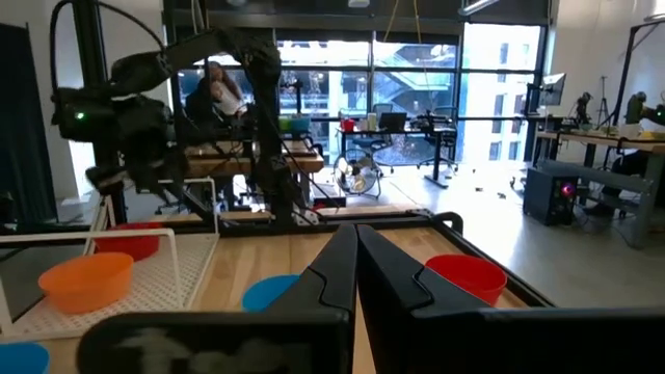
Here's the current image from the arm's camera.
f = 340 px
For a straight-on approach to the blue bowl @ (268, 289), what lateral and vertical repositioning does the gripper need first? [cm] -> 10.0 to the left, then 25.5 down
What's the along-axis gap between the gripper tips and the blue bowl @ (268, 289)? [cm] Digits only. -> 30.6
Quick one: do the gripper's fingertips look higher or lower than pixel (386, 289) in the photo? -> higher
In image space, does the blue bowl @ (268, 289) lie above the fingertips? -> no
